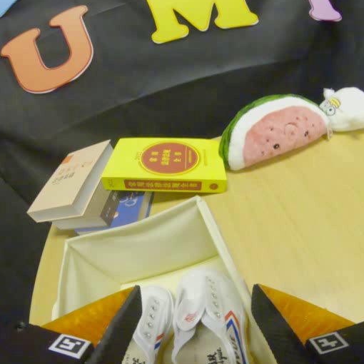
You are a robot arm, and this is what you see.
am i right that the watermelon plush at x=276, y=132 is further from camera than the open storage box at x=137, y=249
Yes
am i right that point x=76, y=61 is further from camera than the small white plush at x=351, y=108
Yes
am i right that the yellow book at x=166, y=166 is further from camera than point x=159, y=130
No
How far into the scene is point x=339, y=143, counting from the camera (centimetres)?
51.0 centimetres from the camera.
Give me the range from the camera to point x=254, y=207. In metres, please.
0.436 metres or so.
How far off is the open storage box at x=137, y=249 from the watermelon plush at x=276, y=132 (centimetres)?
Roughly 40.1 centimetres in a straight line.
